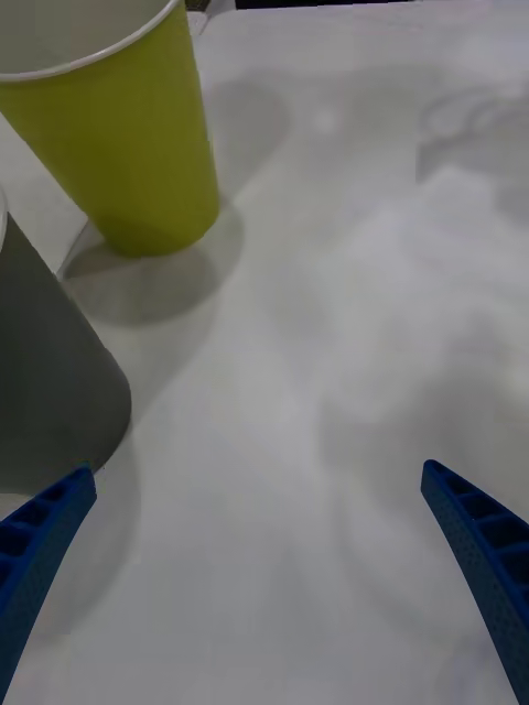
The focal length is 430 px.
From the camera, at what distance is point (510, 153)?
0.51 metres

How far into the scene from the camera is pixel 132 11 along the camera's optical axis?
435mm

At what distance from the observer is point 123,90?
1.116ft

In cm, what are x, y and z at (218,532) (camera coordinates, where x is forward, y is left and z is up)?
(36.0, 3.7, -14.9)

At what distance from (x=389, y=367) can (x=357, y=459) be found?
94 mm

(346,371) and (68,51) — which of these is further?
(68,51)

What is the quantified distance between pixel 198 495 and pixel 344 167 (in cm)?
42.4

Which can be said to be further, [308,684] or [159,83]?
[159,83]

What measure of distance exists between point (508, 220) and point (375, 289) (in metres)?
0.17

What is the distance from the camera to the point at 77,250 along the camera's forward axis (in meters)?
0.55

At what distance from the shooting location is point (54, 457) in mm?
348

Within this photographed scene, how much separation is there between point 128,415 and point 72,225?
11.90 inches

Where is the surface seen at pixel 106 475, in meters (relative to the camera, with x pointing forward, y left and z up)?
(0.399, 0.145, -0.112)

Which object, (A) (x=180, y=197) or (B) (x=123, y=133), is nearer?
(B) (x=123, y=133)

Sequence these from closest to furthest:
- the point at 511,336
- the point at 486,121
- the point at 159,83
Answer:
1. the point at 159,83
2. the point at 511,336
3. the point at 486,121

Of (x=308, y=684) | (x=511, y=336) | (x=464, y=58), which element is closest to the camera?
(x=308, y=684)

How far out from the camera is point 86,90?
0.33 meters

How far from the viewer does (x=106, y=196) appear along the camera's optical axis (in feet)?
1.41

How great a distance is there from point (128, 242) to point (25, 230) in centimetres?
18.5

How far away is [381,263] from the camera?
18.28 inches

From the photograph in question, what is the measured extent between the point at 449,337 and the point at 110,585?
1.218ft

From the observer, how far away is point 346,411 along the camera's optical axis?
393mm

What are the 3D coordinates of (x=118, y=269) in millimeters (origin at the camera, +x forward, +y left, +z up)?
(521, 174, 103)
